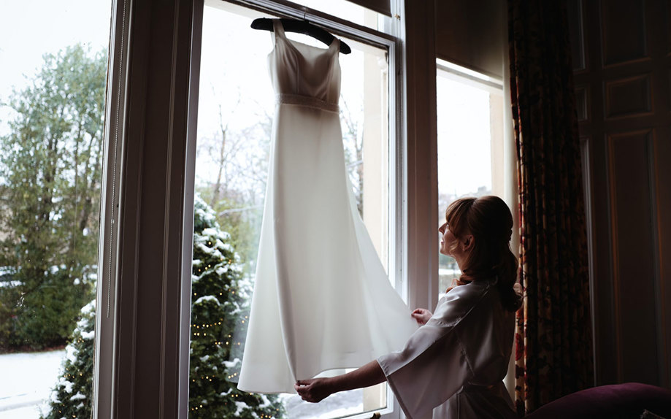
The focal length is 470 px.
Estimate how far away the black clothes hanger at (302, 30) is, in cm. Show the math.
Edges: (251, 21), (351, 49)
Actual size ≈ 36.4 cm
Apparent size = √((351 - 251)² + (49 - 21)²) = 104 px
Depth = focal length · actual size / apparent size = 470 · 36.4 / 104 = 164.5 cm
